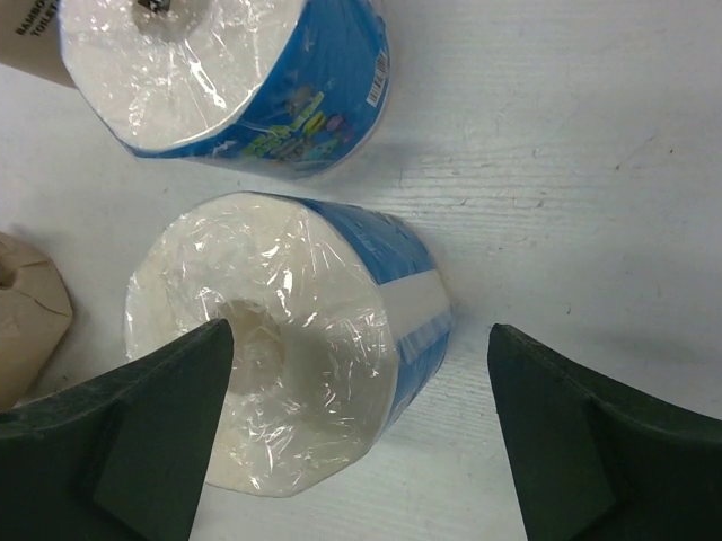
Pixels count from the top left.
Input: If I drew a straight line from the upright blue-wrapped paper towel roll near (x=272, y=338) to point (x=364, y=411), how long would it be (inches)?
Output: About 1.6in
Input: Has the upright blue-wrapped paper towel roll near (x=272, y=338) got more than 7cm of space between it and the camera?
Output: Yes
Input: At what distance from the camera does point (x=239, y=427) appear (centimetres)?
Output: About 17.4cm
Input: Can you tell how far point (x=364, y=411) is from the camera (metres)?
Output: About 0.157m
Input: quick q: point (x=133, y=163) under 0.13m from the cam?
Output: No
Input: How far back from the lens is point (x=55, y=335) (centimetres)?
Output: About 31.8cm
